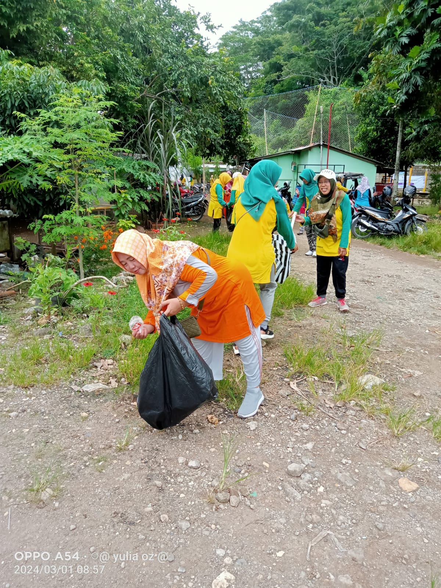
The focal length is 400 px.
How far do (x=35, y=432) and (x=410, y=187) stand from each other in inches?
538

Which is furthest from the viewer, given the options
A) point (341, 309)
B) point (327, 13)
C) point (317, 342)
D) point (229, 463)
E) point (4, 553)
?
point (327, 13)

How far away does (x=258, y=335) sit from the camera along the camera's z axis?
2578 mm

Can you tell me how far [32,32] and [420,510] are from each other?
28.5 ft

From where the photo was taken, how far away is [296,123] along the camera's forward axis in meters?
24.2

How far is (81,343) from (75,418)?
0.97 meters

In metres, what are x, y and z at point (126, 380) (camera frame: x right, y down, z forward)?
(-0.69, 0.64, 2.98)

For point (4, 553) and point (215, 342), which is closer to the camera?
point (4, 553)

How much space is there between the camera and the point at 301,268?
6.74m

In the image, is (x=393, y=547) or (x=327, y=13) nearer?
(x=393, y=547)

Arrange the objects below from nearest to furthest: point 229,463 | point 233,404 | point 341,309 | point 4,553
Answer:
point 4,553 → point 229,463 → point 233,404 → point 341,309

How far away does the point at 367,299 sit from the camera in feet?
16.7

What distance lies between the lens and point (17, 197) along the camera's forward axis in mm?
5504

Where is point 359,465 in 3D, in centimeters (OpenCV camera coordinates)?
(76, 94, 222)

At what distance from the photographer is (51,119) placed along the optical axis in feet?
16.8

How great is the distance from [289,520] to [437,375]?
195 centimetres

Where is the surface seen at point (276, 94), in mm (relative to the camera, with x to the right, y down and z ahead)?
(3633, -12924, 26109)

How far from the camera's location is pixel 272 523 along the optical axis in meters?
1.87

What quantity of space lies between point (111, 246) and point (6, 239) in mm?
1618

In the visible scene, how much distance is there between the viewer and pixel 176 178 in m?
8.80

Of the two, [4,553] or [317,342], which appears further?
[317,342]

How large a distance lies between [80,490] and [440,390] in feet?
8.25

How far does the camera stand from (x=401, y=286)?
571 cm
